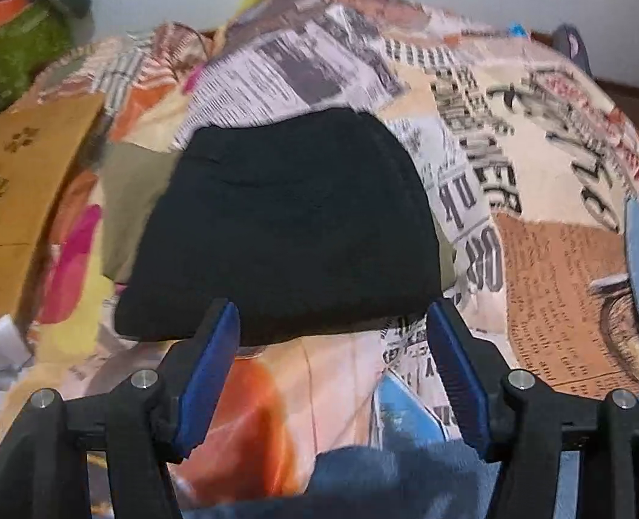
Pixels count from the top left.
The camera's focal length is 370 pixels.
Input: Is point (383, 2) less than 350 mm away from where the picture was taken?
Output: No.
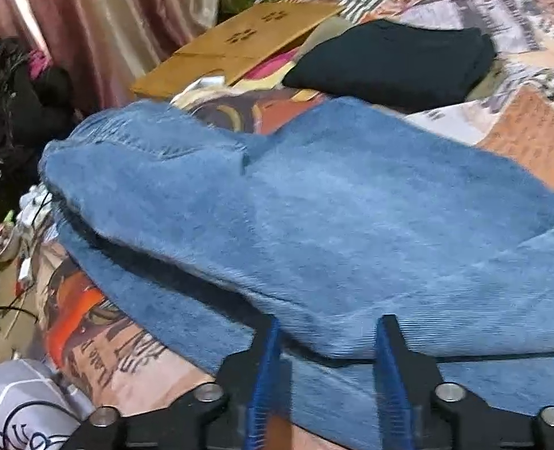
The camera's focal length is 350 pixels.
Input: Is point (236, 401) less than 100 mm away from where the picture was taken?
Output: Yes.
